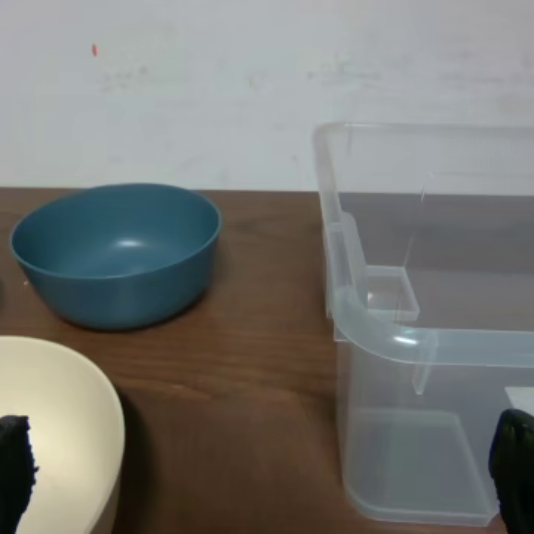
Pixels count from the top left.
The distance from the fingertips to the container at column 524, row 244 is 16 inches.
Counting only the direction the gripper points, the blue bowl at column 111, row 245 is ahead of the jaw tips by 14 inches.
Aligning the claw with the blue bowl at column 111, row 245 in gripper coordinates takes 5 inches to the left and 4 inches down.
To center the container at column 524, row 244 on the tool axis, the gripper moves 9 inches to the right and 4 inches down.
